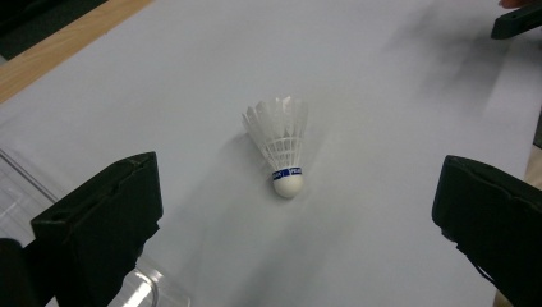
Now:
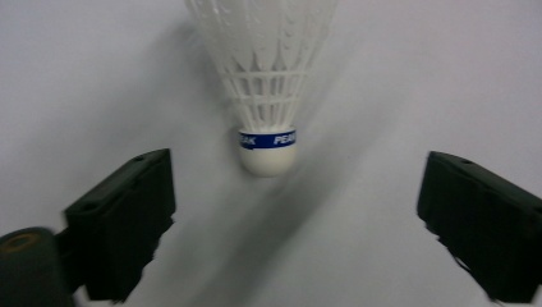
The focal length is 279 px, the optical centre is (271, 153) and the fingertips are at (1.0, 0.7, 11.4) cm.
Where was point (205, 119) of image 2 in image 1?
[252, 177]
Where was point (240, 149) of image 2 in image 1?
[274, 181]
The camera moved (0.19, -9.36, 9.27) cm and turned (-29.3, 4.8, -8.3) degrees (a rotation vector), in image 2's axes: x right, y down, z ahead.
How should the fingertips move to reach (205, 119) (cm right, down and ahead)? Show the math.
Same point in image 1: (252, 177)
Lens distortion: small
Without the rotation = (252, 177) rotated by (29.3, -4.8, 8.3) degrees = (233, 21)
Parallax in y = 21 - 119 = -98 px
Pixels from centre = 21 - 153 = -132 px
Depth = (focal length * move down - pixels from centre * move ahead) / parallax = (279 * (-9.36) - (-132) * 9.27) / (-98) = (-2611.44 - (-1223.64)) / (-98) = -1387.8 / (-98) = 14.2 cm
Right of the camera = (x - centre x) * depth / focal length = (205 - 271) * 14.2 / 279 = -3.4 cm
Down from the camera = (y - centre y) * depth / focal length = (119 - 153) * 14.2 / 279 = -1.7 cm
Offset = (right, down, depth) - fingertips = (-3.4, -1.7, 14.2) - (1.0, 0.7, 11.4) = (-4.4, -2.4, 2.8) cm
Between the fingers? no
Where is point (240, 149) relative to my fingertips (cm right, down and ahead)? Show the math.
Same point in image 1: (274, 181)
Lens distortion: small
Without the rotation = (274, 181) rotated by (29.3, -4.8, 8.3) degrees = (256, 30)
Parallax in y = 30 - 149 = -119 px
Pixels from centre = 30 - 153 = -123 px
Depth = (focal length * move down - pixels from centre * move ahead) / parallax = (279 * (-9.36) - (-123) * 9.27) / (-119) = (-2611.44 - (-1140.21)) / (-119) = -1471.23 / (-119) = 12.4 cm
Right of the camera = (x - centre x) * depth / focal length = (240 - 271) * 12.4 / 279 = -1.4 cm
Down from the camera = (y - centre y) * depth / focal length = (149 - 153) * 12.4 / 279 = -0.2 cm
Offset = (right, down, depth) - fingertips = (-1.4, -0.2, 12.4) - (1.0, 0.7, 11.4) = (-2.4, -0.9, 1.0) cm
Between the fingers? maybe
